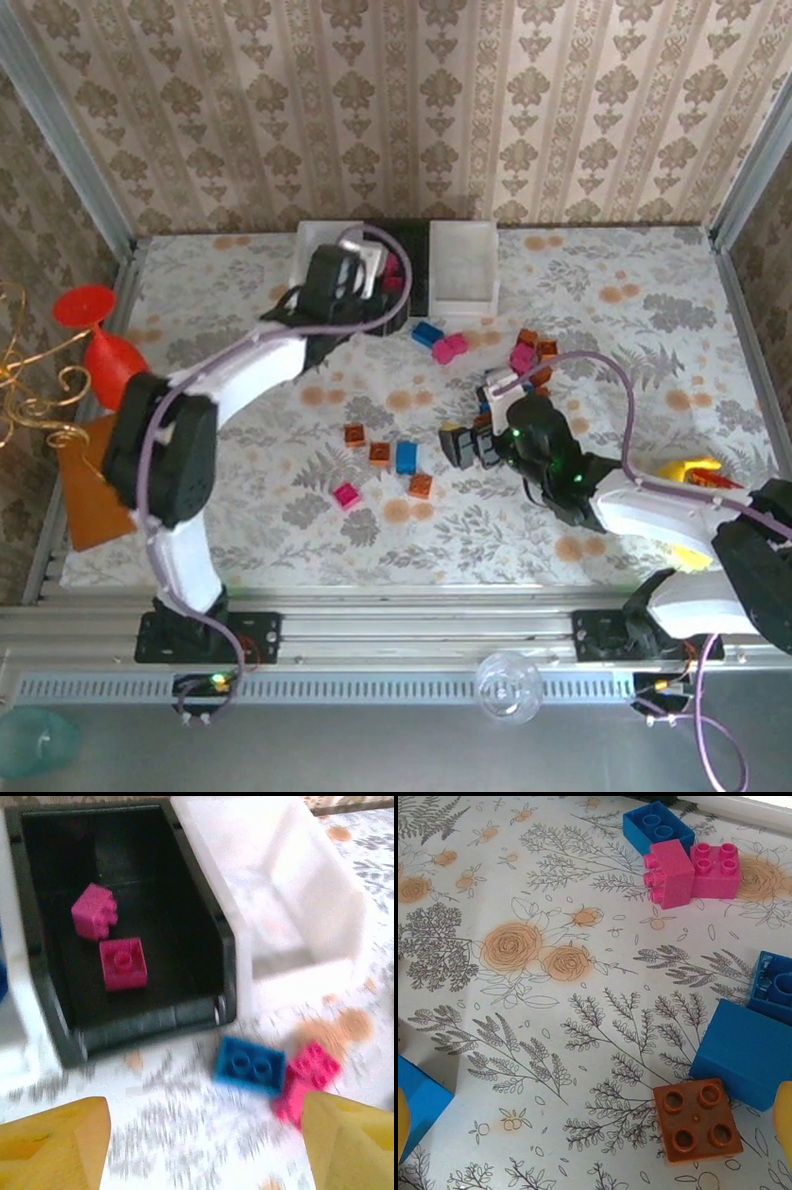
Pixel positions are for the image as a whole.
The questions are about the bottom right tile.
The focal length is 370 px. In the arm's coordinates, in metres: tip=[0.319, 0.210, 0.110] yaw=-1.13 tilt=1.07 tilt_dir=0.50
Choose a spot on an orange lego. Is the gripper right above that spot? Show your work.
Orange lego: at (697, 1120)
Spot straight below the gripper: (611, 1160)
Gap right in the image ≈ 0.039 m
Gap up in the image ≈ 0.012 m
Image right, in the arm's axes = (cos(yaw), sin(yaw)) = (cos(-1.13), sin(-1.13)) = (0.427, -0.904)
Image up, in the arm's axes = (-sin(yaw), cos(yaw)) = (0.904, 0.427)
Move = gap right × image right + gap up × image up = 0.039 × (0.427, -0.904) + 0.012 × (0.904, 0.427) = (0.028, -0.030) m
Goal = tip + move = (0.319, 0.210) + (0.028, -0.030) = (0.347, 0.180) m
Length of the move = √(0.028² + (-0.030)²) = 0.041 m
Lined up (within 0.02 m)? 0.041 ≥ 0.02, so no
